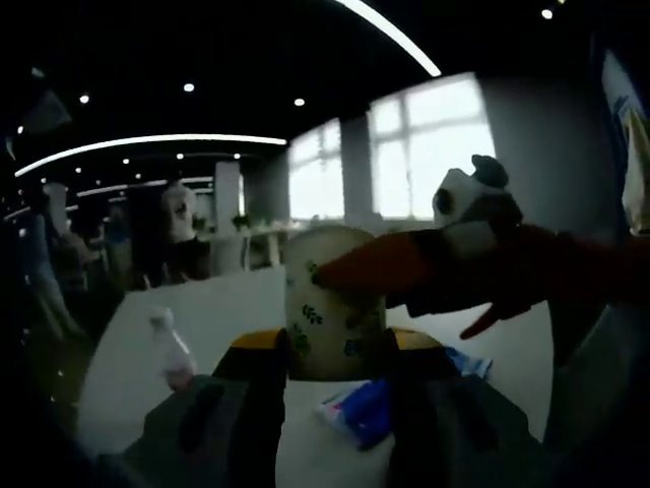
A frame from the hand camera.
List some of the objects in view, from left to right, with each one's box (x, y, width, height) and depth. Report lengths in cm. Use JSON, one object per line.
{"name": "clear plastic bottle", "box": [149, 308, 47, 83], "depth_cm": 17.4}
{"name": "blue plastic packet", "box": [318, 379, 74, 71], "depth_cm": 20.1}
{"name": "blue plastic packet", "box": [445, 347, 48, 31], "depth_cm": 27.4}

